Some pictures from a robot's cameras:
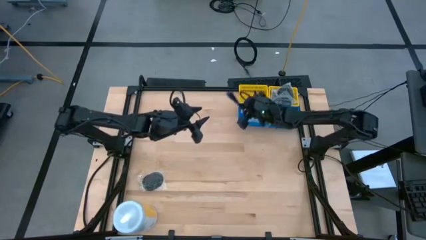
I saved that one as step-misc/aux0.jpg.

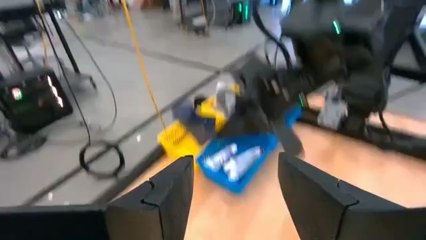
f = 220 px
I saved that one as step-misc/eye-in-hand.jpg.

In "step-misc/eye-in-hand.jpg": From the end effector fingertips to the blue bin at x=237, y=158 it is 37.8 cm.
